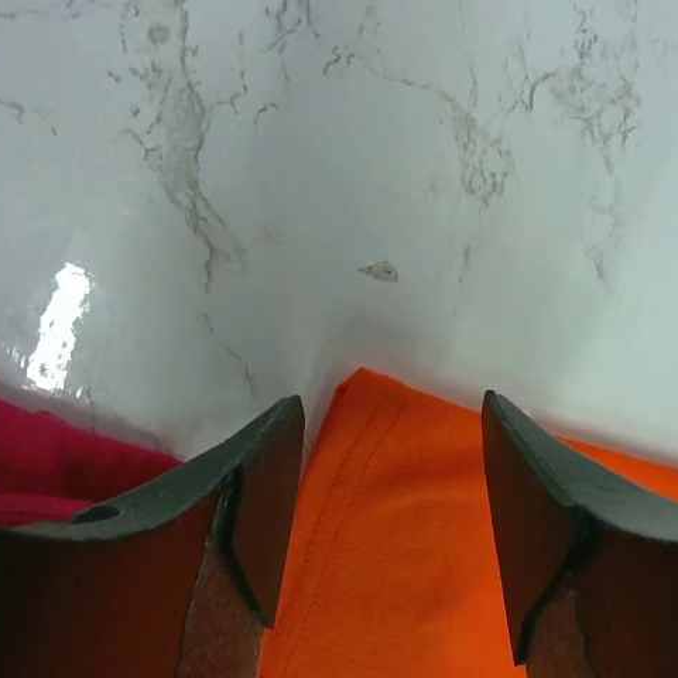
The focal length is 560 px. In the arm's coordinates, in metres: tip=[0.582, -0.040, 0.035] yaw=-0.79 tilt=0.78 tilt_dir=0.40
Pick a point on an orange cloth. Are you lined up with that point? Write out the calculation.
Orange cloth: at (393, 586)
Spot straight below the gripper: (375, 398)
Error right in the picture ≈ 0.007 m
Error up in the picture ≈ -0.066 m
Picture right, in the arm's axes = (cos(yaw), sin(yaw)) = (cos(-0.79), sin(-0.79)) = (0.704, -0.710)
Picture up, in the arm's axes = (-sin(yaw), cos(yaw)) = (0.710, 0.704)
Move = error right × picture right + error up × picture up = 0.007 × (0.704, -0.710) + (-0.066) × (0.710, 0.704) = (-0.042, -0.051) m
New position = tip + move = (0.582, -0.040) + (-0.042, -0.051) = (0.540, -0.091) m
Length of the move = √((-0.042)² + (-0.051)²) = 0.066 m
Lined up (within 0.02 m)? 0.066 ≥ 0.02, so no
